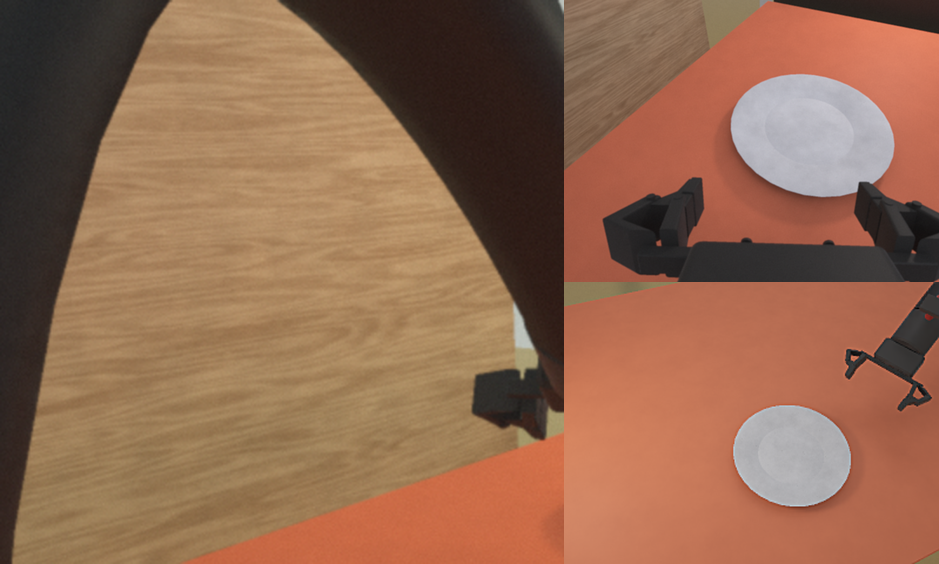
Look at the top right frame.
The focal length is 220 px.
forward reach from fingertips to the plate at 812,135: 6.7 inches
the plate at 812,135 horizontal side vs hand: right
